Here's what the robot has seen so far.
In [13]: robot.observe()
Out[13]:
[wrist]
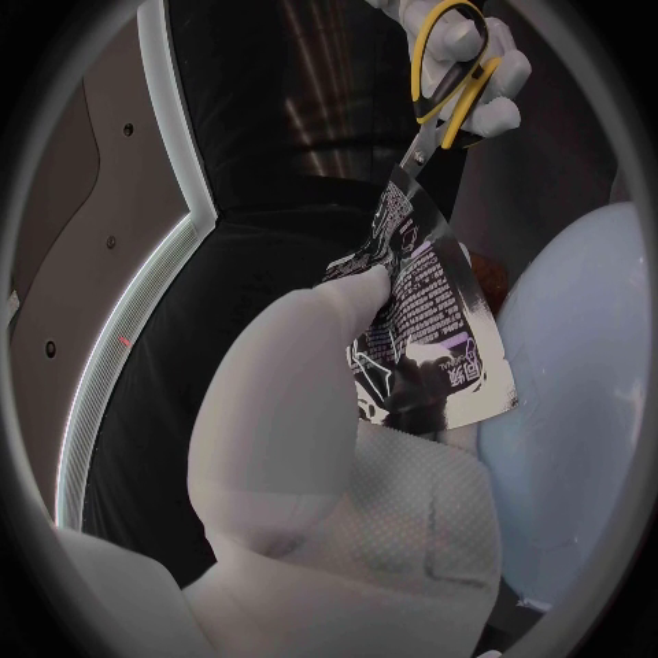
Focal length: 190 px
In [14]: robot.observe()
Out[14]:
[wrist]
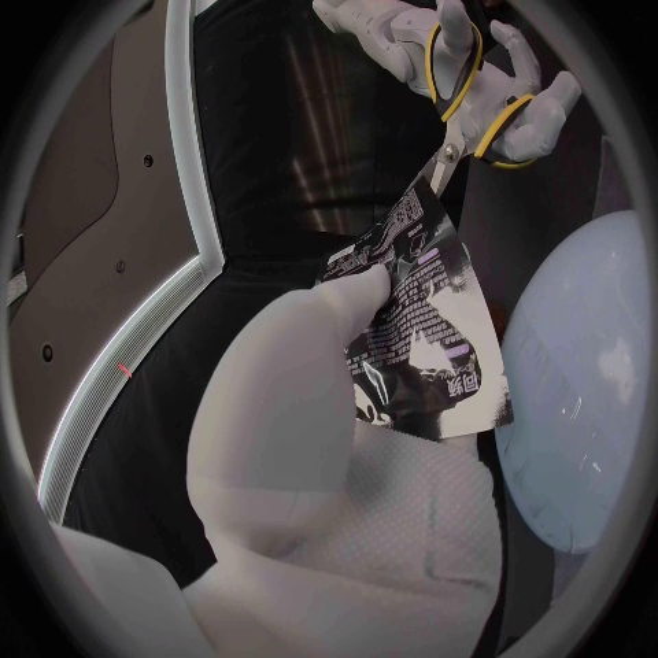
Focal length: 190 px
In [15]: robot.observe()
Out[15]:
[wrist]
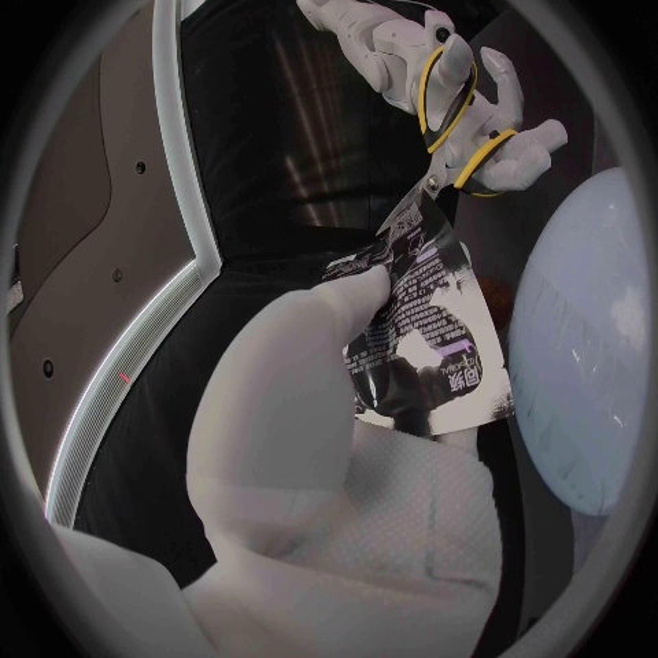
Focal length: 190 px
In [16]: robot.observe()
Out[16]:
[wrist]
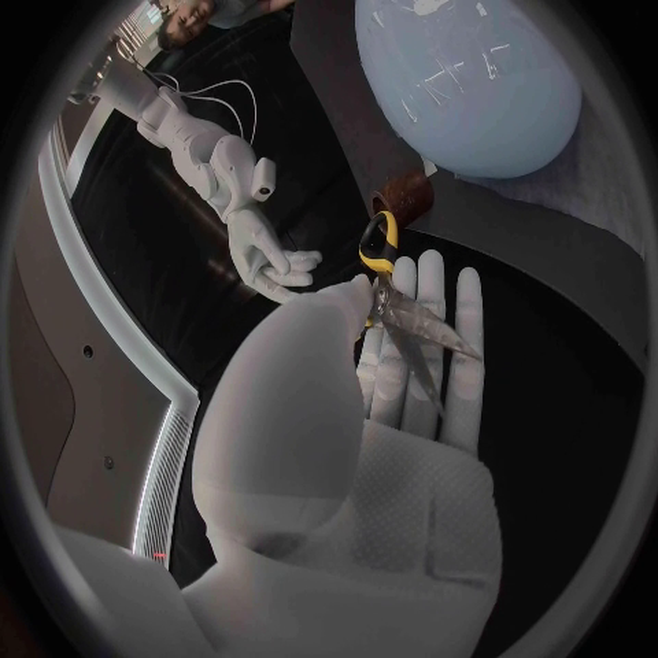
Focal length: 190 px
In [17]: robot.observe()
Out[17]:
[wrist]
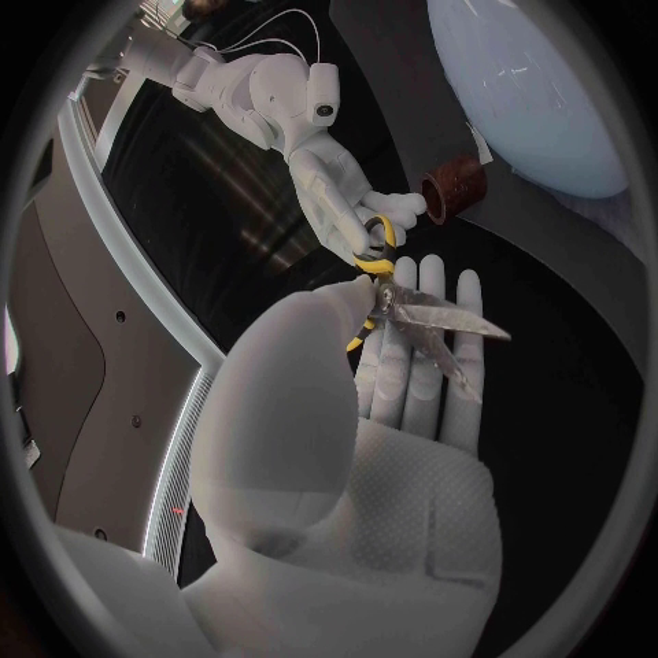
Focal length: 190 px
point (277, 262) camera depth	1.205 m
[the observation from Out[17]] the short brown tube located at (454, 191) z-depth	0.237 m
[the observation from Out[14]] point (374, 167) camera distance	0.851 m
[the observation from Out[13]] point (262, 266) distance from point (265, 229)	0.300 m
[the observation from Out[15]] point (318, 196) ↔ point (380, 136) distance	0.474 m
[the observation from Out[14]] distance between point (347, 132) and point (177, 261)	1.354 m
